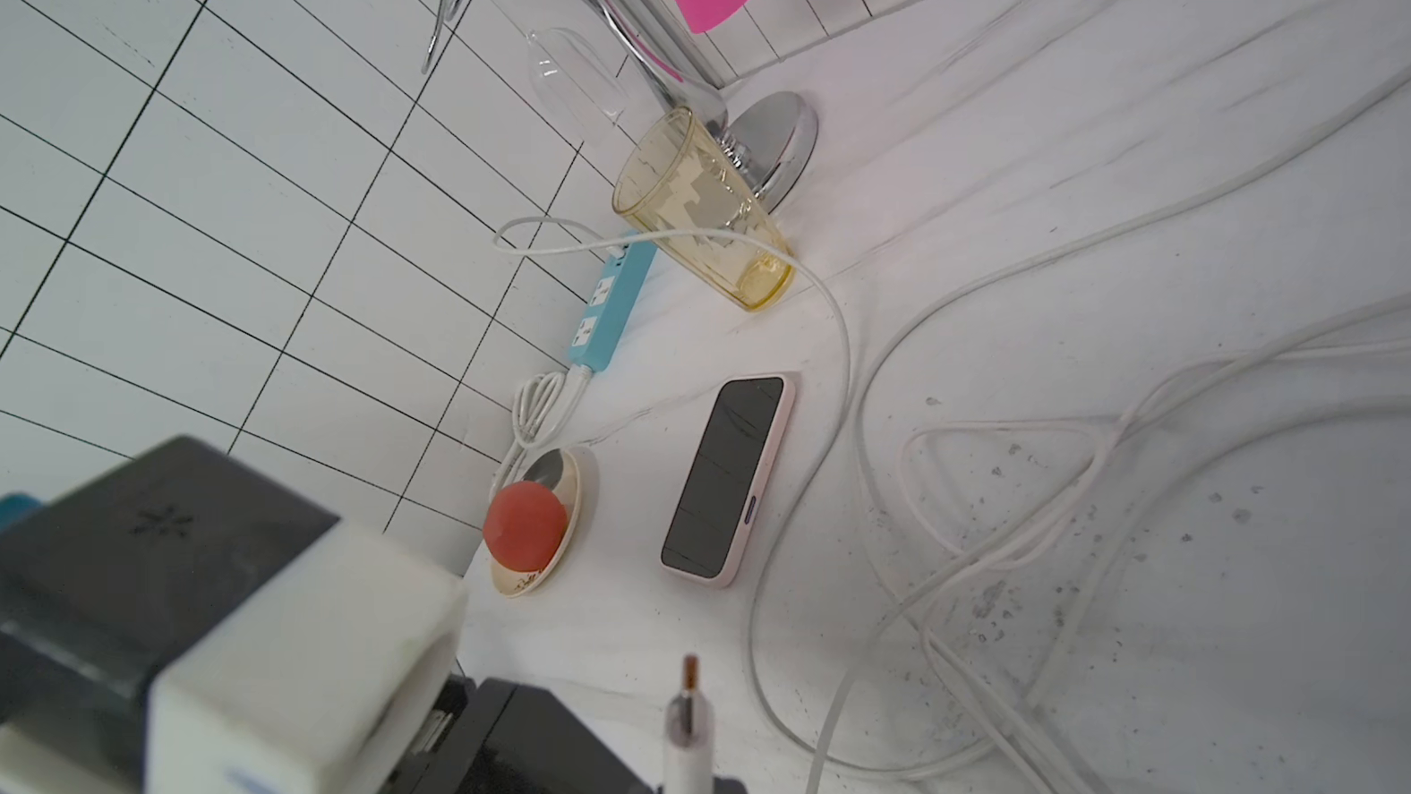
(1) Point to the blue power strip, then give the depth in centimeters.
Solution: [614, 306], 68.0 centimeters
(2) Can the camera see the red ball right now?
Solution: Yes
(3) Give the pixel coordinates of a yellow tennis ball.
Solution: No yellow tennis ball in view
